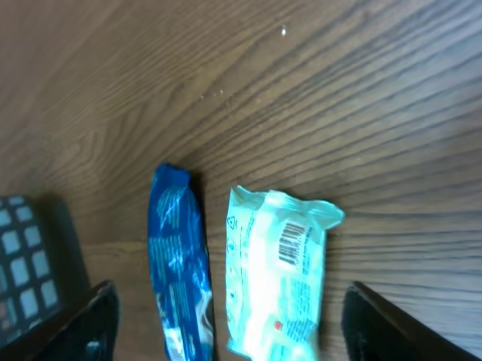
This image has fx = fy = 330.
From this vantage point, how far off is the long blue packet seen at (177,249)? I need it in inches. Just the number.
=> 10.2
Check whether the long blue packet seen at (177,249) lies right of the TCP. Write 1 for yes and 0 for no.
=> 0
